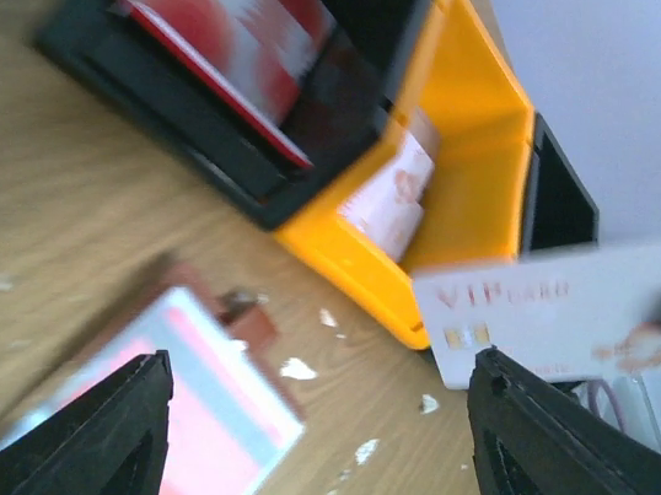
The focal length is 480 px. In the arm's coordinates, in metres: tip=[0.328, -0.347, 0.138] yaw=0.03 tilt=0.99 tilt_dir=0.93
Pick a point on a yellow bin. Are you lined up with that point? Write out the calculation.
Yellow bin: pixel (460, 80)
Going straight down, the gripper lands at: (103, 365)
Gap right in the picture ≈ 0.195 m
Gap up in the picture ≈ 0.171 m
Picture right, in the arm's axes = (cos(yaw), sin(yaw)) = (cos(0.03), sin(0.03)) = (1.000, 0.030)
Picture up, in the arm's axes = (-sin(yaw), cos(yaw)) = (-0.030, 1.000)
Move = gap right · picture right + gap up · picture up = 0.195 · (1.000, 0.030) + 0.171 · (-0.030, 1.000) = (0.190, 0.177) m
Goal = tip + move = (0.328, -0.347) + (0.190, 0.177) = (0.518, -0.170) m
Distance to move = √(0.190² + 0.177²) = 0.260 m
Lined up (within 0.02 m)? 0.260 ≥ 0.02, so no
